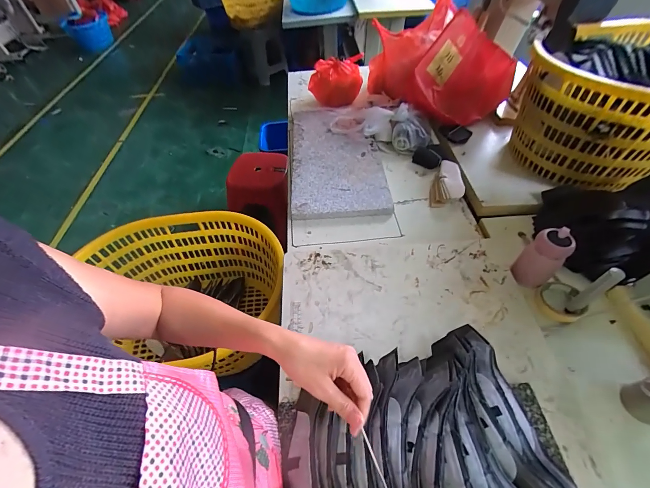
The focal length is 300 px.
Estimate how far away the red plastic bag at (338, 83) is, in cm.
126.4
